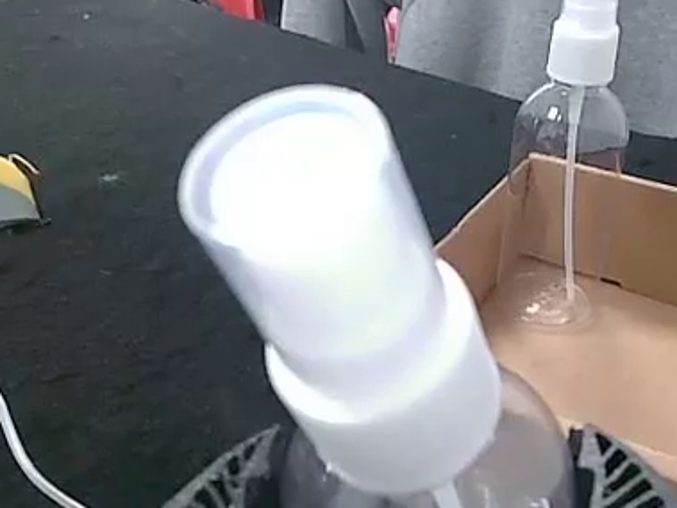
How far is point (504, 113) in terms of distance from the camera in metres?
0.445

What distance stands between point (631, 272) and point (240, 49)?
299 millimetres

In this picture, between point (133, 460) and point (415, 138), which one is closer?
point (133, 460)

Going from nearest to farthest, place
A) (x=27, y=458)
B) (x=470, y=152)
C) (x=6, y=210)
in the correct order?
(x=6, y=210) < (x=27, y=458) < (x=470, y=152)

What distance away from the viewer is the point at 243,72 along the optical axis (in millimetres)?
497

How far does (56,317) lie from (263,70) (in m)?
0.224

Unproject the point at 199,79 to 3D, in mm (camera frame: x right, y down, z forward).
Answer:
(-80, -101, 493)

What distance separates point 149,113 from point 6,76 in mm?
107

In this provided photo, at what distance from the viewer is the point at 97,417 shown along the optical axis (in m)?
0.286

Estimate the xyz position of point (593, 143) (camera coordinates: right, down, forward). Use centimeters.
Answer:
(9.7, -4.2, 30.2)

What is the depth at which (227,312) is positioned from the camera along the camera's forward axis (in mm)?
326

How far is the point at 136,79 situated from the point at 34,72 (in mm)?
65

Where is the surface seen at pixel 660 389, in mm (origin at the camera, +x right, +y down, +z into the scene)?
(118, 49, 285)

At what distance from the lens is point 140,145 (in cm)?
43.5

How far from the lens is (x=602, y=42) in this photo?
0.934ft

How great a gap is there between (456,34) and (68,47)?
1.020 feet

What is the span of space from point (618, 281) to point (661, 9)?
38.2 cm

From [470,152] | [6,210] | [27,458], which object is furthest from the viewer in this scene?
[470,152]

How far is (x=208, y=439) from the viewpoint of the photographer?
0.899 ft

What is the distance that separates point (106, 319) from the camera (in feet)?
1.075

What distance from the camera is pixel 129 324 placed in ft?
1.062

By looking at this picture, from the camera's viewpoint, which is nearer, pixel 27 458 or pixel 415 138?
pixel 27 458
